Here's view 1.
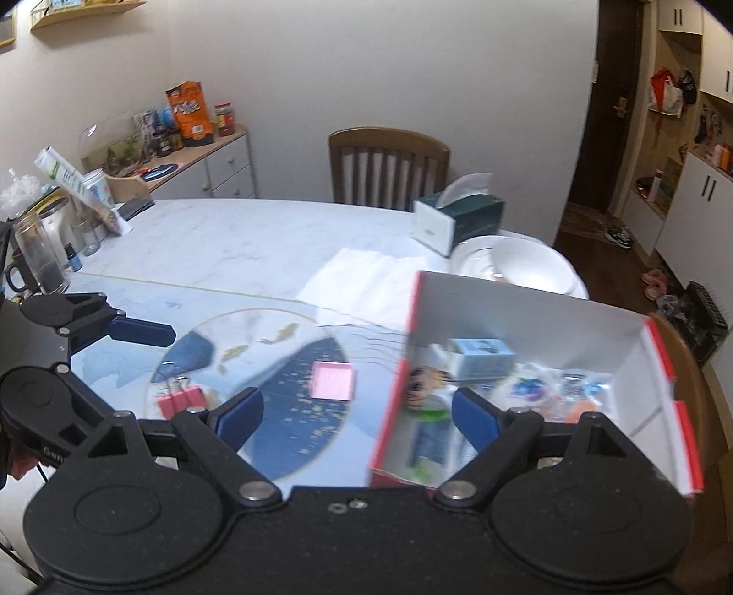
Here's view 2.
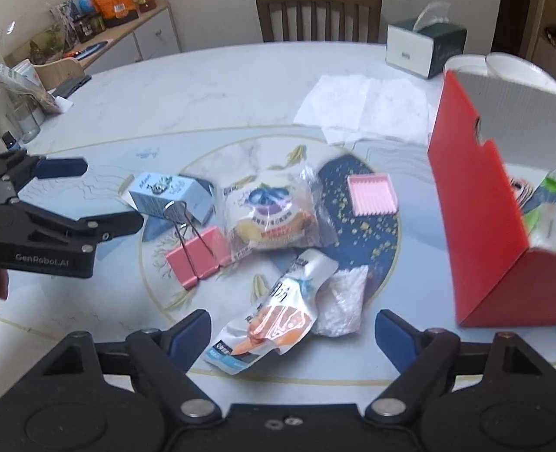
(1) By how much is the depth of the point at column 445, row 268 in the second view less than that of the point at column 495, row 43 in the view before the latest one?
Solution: 0.548 meters.
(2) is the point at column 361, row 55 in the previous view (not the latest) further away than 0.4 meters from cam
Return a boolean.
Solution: True
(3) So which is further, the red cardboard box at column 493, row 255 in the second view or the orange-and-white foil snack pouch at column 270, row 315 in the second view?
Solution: The orange-and-white foil snack pouch.
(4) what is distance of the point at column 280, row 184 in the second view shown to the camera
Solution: 0.258 meters.
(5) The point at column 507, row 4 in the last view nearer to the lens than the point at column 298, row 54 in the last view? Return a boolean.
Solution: False
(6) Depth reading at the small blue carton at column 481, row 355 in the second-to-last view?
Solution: 0.319 meters.
